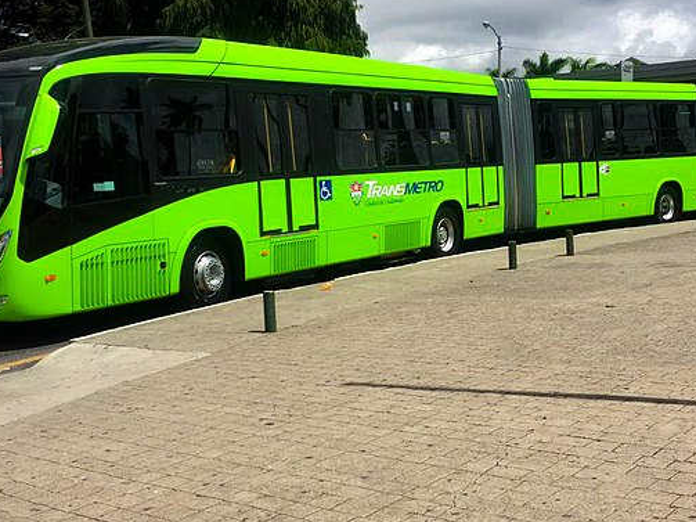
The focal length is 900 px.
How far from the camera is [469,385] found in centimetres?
703

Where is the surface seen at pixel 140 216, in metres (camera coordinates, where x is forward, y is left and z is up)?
(10.99, 2.49, 0.54)

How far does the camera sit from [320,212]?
1386 centimetres

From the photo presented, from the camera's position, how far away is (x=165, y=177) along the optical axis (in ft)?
37.3

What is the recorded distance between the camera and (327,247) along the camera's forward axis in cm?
1397

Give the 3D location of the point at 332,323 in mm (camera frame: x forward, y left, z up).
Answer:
(10362, 170, -709)

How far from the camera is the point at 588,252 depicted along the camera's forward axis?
15.9 meters

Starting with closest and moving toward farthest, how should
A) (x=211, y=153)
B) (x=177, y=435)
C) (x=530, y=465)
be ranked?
(x=530, y=465) → (x=177, y=435) → (x=211, y=153)

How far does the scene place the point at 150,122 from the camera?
11261 mm

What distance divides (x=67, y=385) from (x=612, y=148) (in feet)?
50.4

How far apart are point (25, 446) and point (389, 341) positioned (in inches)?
149

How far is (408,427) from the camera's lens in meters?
6.03

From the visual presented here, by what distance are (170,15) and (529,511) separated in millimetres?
26280

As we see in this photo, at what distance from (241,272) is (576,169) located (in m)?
10.0

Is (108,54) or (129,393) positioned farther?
(108,54)

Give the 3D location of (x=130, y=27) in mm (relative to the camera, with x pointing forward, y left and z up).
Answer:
(29768, 7117, 7680)

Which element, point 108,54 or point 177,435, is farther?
point 108,54

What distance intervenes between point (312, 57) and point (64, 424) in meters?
8.45

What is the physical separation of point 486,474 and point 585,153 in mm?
16084

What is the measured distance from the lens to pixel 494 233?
714 inches

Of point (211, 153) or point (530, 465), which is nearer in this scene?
point (530, 465)

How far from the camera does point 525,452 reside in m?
5.33

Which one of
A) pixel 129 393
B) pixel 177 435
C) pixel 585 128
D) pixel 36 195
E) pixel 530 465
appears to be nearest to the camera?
pixel 530 465
